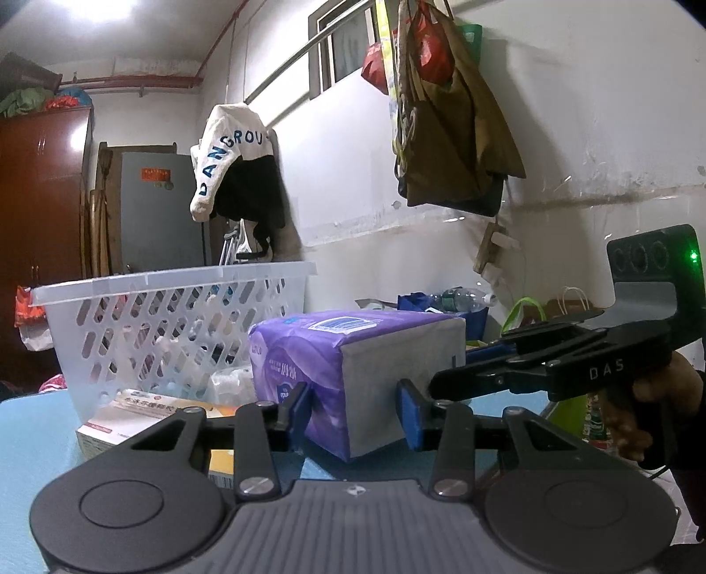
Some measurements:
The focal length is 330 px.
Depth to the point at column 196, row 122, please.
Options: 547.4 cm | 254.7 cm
254.7 cm
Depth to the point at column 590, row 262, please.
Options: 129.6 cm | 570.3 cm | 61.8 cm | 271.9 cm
61.8 cm
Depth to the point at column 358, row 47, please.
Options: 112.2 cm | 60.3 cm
112.2 cm
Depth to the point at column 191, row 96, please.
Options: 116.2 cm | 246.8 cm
246.8 cm
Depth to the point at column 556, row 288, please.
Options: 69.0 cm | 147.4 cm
69.0 cm
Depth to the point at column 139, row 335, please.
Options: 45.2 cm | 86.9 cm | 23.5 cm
23.5 cm
